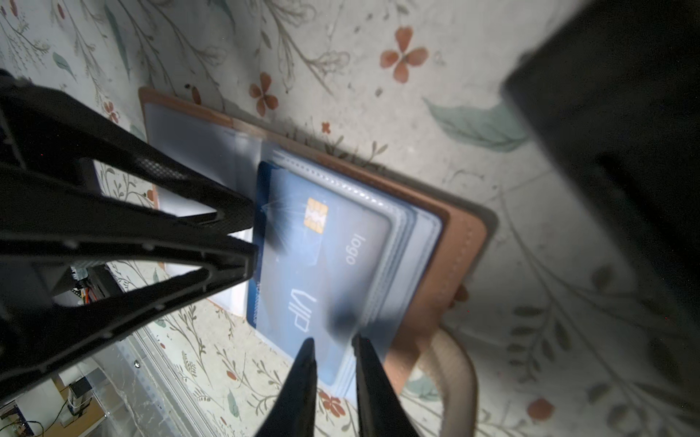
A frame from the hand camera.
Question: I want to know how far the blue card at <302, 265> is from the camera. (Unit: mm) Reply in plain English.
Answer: Its depth is about 98 mm.

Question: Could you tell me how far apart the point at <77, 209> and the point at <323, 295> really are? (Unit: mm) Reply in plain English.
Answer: Best guess: 76 mm.

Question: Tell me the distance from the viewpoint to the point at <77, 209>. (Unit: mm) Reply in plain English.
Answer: Maybe 61 mm.

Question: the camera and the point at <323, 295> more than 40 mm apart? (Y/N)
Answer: Y.

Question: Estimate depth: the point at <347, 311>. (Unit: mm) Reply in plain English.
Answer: 93 mm.

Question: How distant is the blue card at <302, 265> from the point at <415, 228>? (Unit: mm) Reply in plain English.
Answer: 47 mm

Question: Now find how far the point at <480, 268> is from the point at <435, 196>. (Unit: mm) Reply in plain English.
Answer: They're about 25 mm apart.

